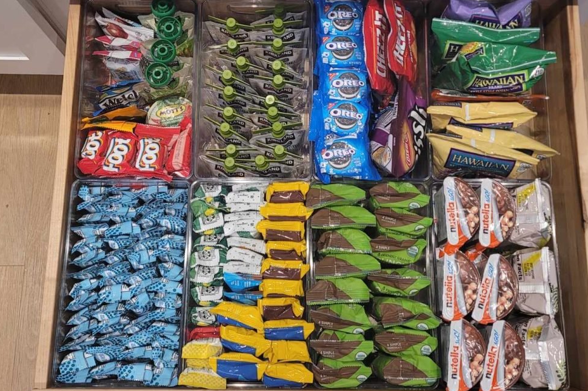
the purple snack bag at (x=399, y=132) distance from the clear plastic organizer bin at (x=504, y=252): 23.3 cm
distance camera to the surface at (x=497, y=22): 99.3 cm
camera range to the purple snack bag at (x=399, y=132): 98.6 cm
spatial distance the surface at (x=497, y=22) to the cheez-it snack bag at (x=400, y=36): 14.0 cm
